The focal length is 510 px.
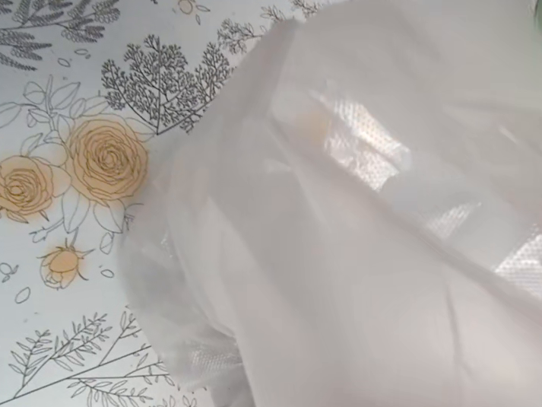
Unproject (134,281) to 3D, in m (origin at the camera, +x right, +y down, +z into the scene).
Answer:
(-0.071, 0.040, 0.273)

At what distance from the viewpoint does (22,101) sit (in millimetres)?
264

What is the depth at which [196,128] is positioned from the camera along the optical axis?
29.6cm

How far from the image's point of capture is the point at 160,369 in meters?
0.271

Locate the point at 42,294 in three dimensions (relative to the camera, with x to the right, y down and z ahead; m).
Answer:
(-0.111, 0.043, 0.254)

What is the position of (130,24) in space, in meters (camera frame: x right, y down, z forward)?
(-0.071, -0.083, 0.290)

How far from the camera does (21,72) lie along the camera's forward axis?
26.6 centimetres

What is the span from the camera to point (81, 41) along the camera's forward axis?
27.9 cm

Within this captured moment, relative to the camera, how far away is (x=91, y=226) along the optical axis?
0.880 ft

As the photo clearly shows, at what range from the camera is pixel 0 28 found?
26.5 cm

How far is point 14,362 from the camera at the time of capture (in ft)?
0.804

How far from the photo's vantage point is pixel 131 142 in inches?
11.09
